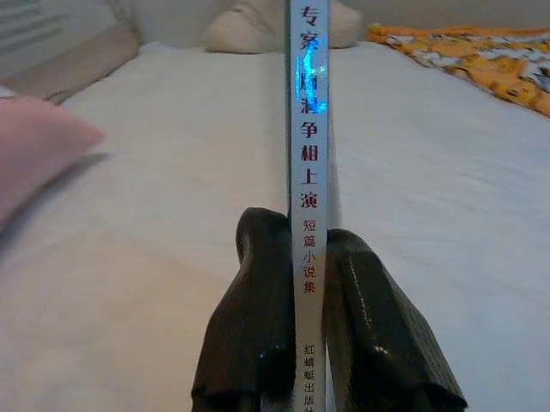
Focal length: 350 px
[request] Tell me the distance between the surface at (343,310) and the surface at (333,359). Measure in cm.
[reply] 1.6 cm
[request] Distance of the surface at (343,310) from the lens?
(A) 6.7 cm
(B) 10.7 cm
[reply] (A) 6.7 cm
[request] How far is the surface at (79,299) from me, looking through this camera?
(A) 14.7 cm
(B) 42.6 cm
(C) 72.5 cm
(D) 25.0 cm
[reply] (D) 25.0 cm
[request] What is the distance between the camera and the surface at (253,220)?
(A) 1.1 cm
(B) 4.3 cm
(C) 2.2 cm
(D) 8.5 cm
[reply] (D) 8.5 cm
